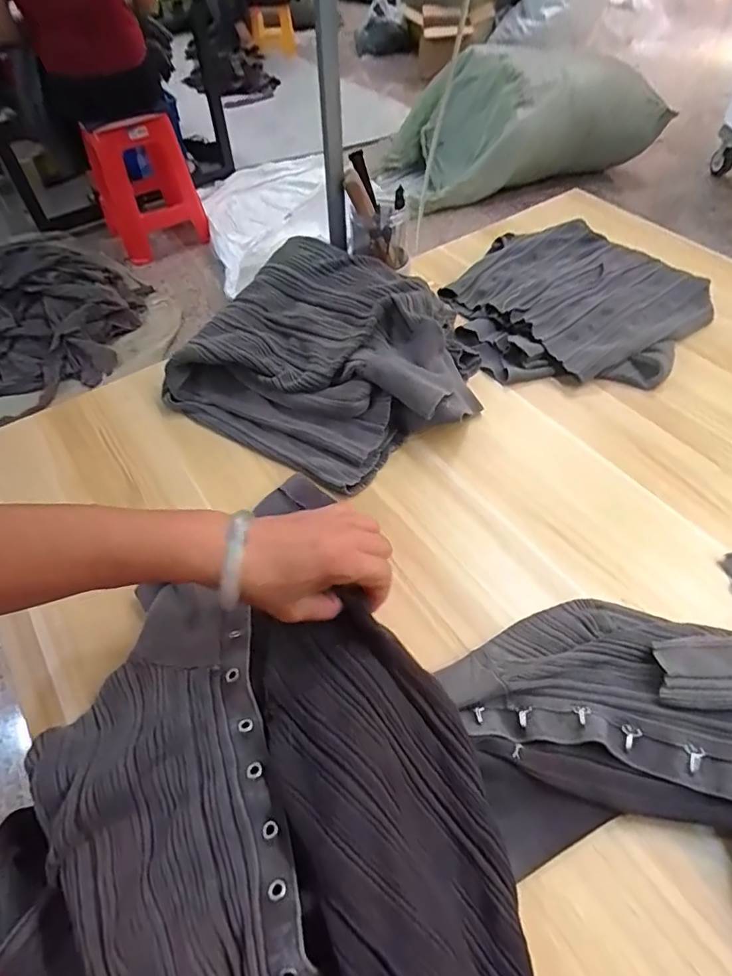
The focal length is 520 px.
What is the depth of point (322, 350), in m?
0.533
